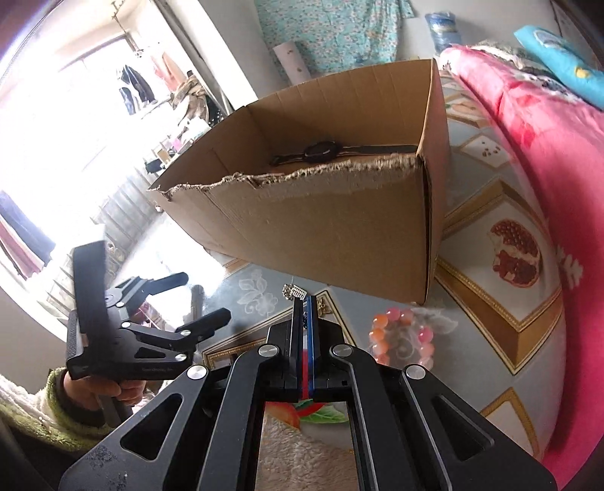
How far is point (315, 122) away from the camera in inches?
12.00

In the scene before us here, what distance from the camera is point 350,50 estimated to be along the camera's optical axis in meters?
1.47

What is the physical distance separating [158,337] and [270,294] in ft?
0.35

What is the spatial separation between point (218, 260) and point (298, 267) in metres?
0.14

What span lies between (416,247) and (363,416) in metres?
0.07

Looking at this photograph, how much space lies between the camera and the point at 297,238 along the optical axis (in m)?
0.14

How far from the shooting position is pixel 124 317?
15.7cm

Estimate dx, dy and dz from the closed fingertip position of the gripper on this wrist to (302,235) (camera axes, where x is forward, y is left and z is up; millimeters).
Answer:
(5, 4, 44)

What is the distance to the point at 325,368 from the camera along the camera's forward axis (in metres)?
0.08

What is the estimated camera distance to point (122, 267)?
1758 mm

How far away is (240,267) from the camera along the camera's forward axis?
24.6 cm

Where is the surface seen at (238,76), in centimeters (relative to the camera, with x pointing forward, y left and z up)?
(143.4, 57.2, 139.4)

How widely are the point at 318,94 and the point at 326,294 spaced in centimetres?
25.8

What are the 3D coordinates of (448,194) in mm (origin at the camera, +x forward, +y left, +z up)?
(188, -133, 51)

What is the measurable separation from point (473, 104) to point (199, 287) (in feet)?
1.70

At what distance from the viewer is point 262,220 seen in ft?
0.47

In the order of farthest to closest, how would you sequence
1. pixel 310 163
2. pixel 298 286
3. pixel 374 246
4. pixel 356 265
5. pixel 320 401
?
1. pixel 310 163
2. pixel 298 286
3. pixel 356 265
4. pixel 374 246
5. pixel 320 401

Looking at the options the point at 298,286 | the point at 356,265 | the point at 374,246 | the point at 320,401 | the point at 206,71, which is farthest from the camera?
the point at 206,71

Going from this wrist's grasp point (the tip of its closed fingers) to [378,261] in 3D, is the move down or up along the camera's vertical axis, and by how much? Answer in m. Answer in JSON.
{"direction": "up", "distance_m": 0.030}

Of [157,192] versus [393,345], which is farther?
[157,192]

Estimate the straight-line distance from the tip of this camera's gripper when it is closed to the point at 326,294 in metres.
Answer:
0.06

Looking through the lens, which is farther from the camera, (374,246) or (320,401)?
(374,246)

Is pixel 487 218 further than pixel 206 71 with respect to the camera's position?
No

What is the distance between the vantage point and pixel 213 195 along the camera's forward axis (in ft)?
0.47

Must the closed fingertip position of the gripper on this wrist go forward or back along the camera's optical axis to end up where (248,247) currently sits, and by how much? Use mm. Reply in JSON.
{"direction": "forward", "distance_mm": 69}

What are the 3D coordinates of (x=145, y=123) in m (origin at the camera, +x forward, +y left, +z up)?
(1.880, 1.864, 1.433)

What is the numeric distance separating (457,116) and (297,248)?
0.33 meters
